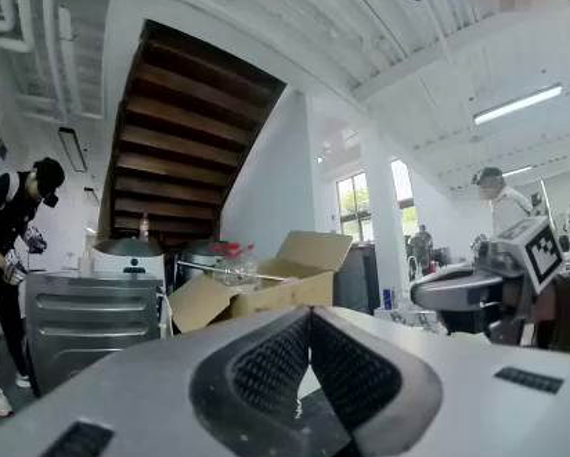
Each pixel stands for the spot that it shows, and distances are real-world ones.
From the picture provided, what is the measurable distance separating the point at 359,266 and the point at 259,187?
48.11 inches

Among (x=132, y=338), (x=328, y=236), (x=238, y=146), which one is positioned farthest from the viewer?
(x=238, y=146)

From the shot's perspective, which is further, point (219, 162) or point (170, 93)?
point (219, 162)

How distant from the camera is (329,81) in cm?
153.3

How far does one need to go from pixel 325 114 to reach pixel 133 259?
215.6 centimetres

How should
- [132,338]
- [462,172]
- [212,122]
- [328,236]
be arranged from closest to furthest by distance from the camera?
[132,338] → [328,236] → [212,122] → [462,172]

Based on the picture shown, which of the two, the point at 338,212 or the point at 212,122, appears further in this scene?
the point at 338,212

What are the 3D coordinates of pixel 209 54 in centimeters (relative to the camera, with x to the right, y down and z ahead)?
(-63.4, -135.4, 129.9)

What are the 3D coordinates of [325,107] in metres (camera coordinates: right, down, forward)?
(0.382, -1.172, 1.791)

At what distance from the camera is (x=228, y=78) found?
4.795ft

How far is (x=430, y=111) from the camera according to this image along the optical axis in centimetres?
201.0

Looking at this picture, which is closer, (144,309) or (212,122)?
(144,309)

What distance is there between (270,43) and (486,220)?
642.7 centimetres

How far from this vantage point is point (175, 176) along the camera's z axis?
194.5 centimetres

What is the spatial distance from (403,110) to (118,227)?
3.61 metres

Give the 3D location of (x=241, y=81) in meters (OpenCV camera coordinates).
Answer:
(-0.392, -1.228, 1.502)

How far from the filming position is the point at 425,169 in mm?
3414

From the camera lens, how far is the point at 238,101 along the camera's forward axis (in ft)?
5.58

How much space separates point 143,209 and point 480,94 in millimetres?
4117

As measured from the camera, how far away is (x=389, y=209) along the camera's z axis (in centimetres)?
182.3

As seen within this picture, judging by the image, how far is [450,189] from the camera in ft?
15.69

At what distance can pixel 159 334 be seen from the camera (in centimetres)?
73.7

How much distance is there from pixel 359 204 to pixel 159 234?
3760 mm
